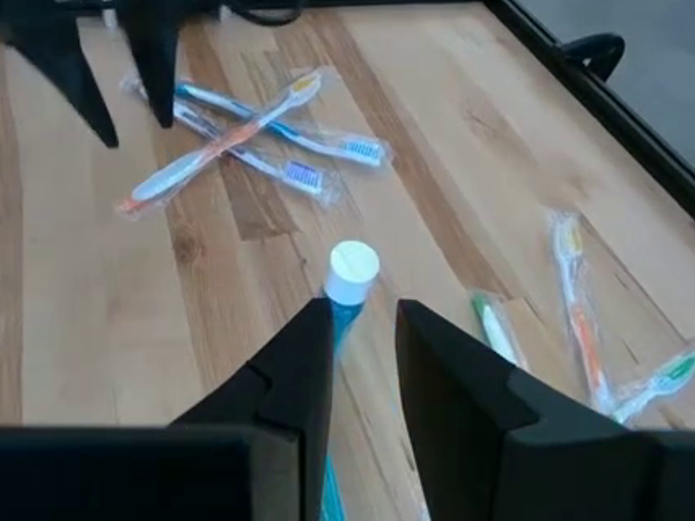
If the toothbrush at pixel (181, 170) and the white cap at pixel (352, 258) were lined up directly in front of the lens without changing how far each is from it, which would be at least partly hidden, the toothbrush at pixel (181, 170) or the white cap at pixel (352, 258)?
(A) the toothbrush
(B) the white cap
(A) the toothbrush

Suppose a depth sensor read the toothbrush at pixel (181, 170) as exactly as far away as the white cap at pixel (352, 258), and the reading for the white cap at pixel (352, 258) was accurate. Was the reading for the toothbrush at pixel (181, 170) too high or too low?
(A) too high
(B) too low
(B) too low

Which would be the incorrect pick if the instruction was 'take the one on the right in this view', the white cap at pixel (352, 258) or the toothbrush at pixel (181, 170)?
(A) the toothbrush
(B) the white cap
(A) the toothbrush

If a spotlight sweeping sideways lit the white cap at pixel (352, 258) first and then the toothbrush at pixel (181, 170), which way was it moving, right or left?
(A) right
(B) left
(B) left

If someone viewed this photo upside down, would the white cap at pixel (352, 258) look lower than the toothbrush at pixel (181, 170) to them?
(A) yes
(B) no
(B) no

